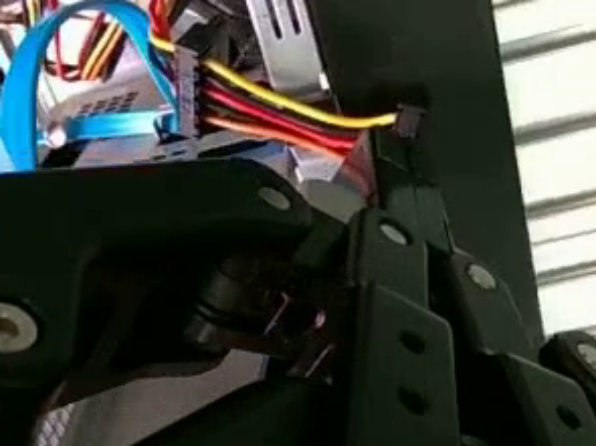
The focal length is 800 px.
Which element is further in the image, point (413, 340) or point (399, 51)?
point (399, 51)

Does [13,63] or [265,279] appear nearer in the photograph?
[265,279]

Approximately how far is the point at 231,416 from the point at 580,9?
302mm

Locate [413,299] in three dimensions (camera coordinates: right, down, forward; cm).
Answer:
(1.6, 1.0, 10.8)

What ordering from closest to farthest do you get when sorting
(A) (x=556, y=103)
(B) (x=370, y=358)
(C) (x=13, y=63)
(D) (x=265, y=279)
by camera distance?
1. (B) (x=370, y=358)
2. (D) (x=265, y=279)
3. (C) (x=13, y=63)
4. (A) (x=556, y=103)

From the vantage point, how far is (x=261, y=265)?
113mm

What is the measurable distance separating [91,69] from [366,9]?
150 mm

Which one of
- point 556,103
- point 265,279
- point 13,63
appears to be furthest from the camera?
point 556,103

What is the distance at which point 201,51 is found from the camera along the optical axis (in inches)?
6.49

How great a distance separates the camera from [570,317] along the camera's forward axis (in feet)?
1.35

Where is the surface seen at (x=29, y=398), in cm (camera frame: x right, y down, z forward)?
(-2.4, 1.6, 7.1)

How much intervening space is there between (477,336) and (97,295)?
0.05m

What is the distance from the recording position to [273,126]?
0.567 ft

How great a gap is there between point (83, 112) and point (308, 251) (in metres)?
0.22

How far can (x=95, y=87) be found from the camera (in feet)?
1.13

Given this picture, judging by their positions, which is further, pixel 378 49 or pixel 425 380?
pixel 378 49

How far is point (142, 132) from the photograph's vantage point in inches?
10.75

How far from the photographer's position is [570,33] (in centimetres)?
33.8

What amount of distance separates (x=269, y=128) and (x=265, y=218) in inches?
2.55

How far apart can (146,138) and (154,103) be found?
0.02 meters

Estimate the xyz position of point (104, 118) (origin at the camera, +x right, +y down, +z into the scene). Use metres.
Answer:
(-0.067, -0.036, 0.280)

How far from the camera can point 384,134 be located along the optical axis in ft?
0.52

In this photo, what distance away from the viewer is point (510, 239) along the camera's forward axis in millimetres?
186
